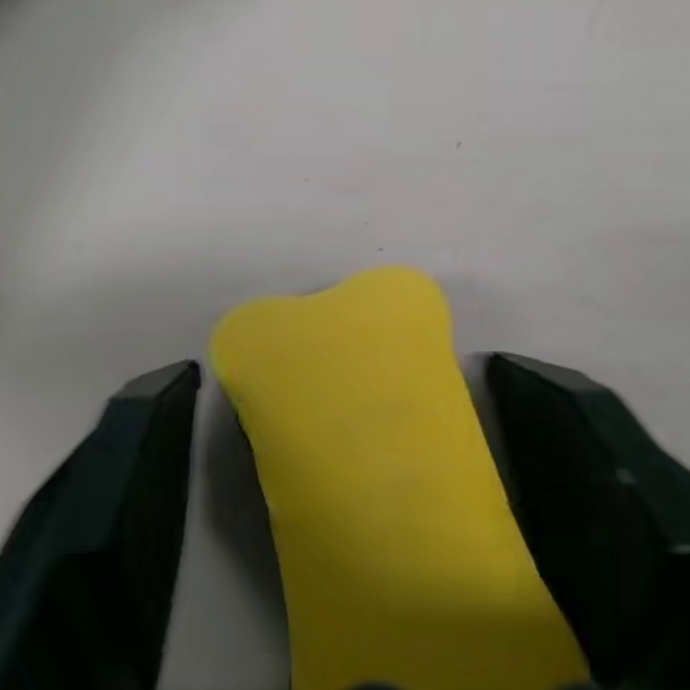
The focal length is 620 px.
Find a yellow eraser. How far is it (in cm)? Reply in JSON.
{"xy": [416, 591], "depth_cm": 7.6}
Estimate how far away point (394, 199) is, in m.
0.125
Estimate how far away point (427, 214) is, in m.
0.122
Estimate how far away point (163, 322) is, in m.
0.117
